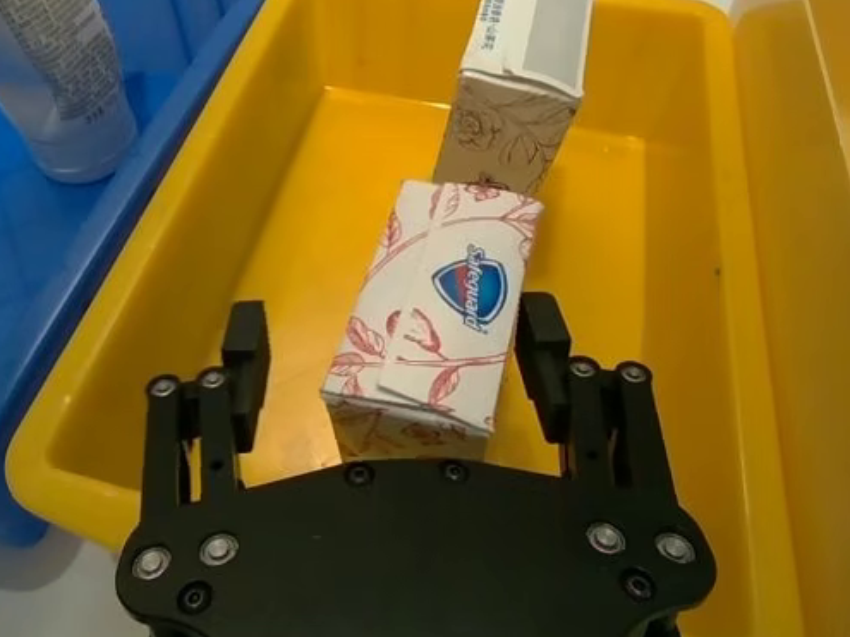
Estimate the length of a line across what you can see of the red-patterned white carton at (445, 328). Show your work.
Physical size ≈ 3.5 cm
Edges: (356, 308), (509, 343)
Size in pixels = sqrt((509 - 356)^2 + (343 - 308)^2) = 157 px
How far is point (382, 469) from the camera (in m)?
0.119
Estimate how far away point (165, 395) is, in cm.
14.3
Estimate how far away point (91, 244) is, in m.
0.197
